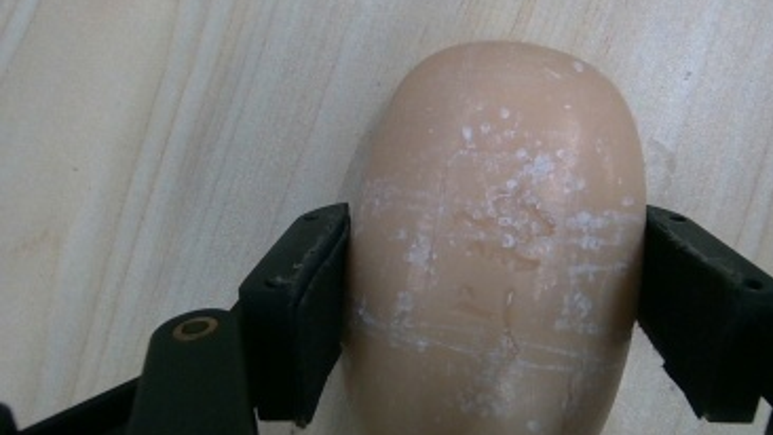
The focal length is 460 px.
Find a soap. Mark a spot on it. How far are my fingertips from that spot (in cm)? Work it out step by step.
Where the fingertips would meet: pixel (487, 237), depth ≈ 11.4 cm
Soap: pixel (499, 214), depth ≈ 7.2 cm
Forward = object depth - fingertip depth = 7.2 - 11.4 = -4.2 cm
Right of the fingertips ≈ -0.1 cm
Down from the fingertips ≈ -0.6 cm
Distance = √(forward² + right² + down²) = √((-4.2)² + (-0.1)² + (-0.6)²) = 4.2 cm
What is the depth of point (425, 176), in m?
0.075
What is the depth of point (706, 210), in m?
0.109
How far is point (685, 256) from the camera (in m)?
0.076
